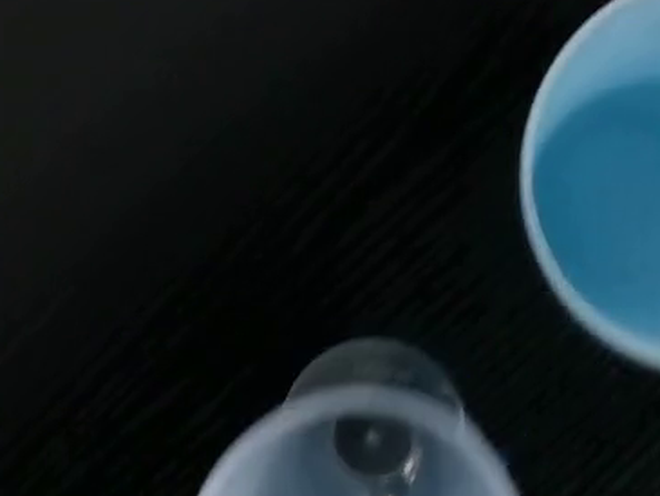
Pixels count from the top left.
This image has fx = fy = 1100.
<question>Compute the depth of the spot at (0, 305) in camera coordinates. Use centimeters. Answer in JSON.</question>
<answer>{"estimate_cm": 31.7}</answer>
<question>Compute the depth of the spot at (73, 303) in camera coordinates. Use centimeters. Answer in JSON.</question>
<answer>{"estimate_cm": 31.5}</answer>
<question>Compute the depth of the spot at (293, 247) in camera coordinates. Use centimeters. Answer in JSON.</question>
<answer>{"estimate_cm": 31.1}</answer>
<question>Compute the depth of the spot at (170, 343) in camera coordinates. Use centimeters. Answer in JSON.</question>
<answer>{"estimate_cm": 31.2}</answer>
